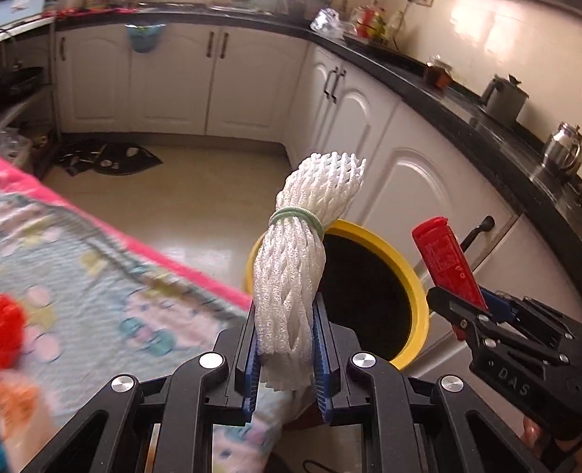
<question>How far back from the lens is pixel x=102, y=236? I need it in centimetres.</question>
<answer>26.7</answer>
<question>depth of pixel x=187, y=232
I need it in centimetres.</question>
<answer>104.8</answer>
<question>Work out how far pixel x=89, y=203 is from the camera's viewpoint. I need it in centimetres.</question>
<answer>99.8</answer>
<question>How far back is pixel x=447, y=67 relative to pixel x=458, y=126, as seen by the camera? I need it in centimetres.</question>
<answer>24.6</answer>
<question>What distance separates pixel x=357, y=250 from the camera? I need it in centimetres.</question>
<answer>47.9</answer>
